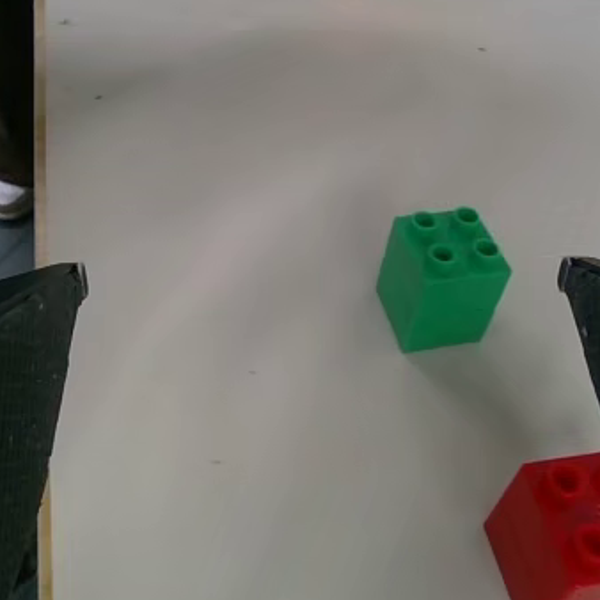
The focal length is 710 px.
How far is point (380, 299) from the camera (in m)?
0.258
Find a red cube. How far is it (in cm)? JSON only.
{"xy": [579, 561], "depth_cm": 15.9}
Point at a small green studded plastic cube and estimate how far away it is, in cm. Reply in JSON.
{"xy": [444, 272], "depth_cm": 22.2}
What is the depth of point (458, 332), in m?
0.242
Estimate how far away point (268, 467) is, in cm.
20.8
